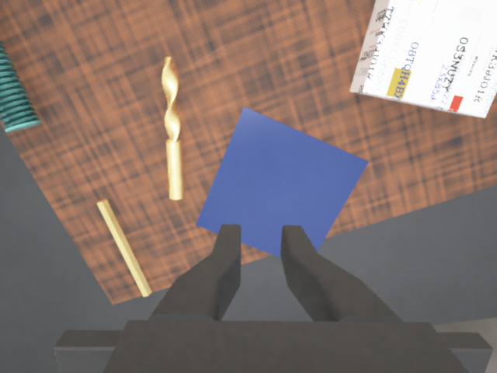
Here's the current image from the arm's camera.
**Question:** Give the lateral move that would center the gripper on the drill bit at pixel column 172, row 132.
**Answer:** left by 5.1 centimeters

**Question:** Gripper pointing at the spot at pixel column 183, row 87 with under 3 centimeters of offset from its axis? Answer yes or no.
**Answer:** no

**Question:** To get my fingers lined up with the box at pixel column 431, row 54, which way and how far do I move sideways?
**Answer:** right by 9.0 centimeters

**Question:** Across and up/down, how far is the tile at pixel column 279, row 183 from where the TCP is pointing?
**Answer:** right by 1.7 centimeters / up by 0.1 centimeters

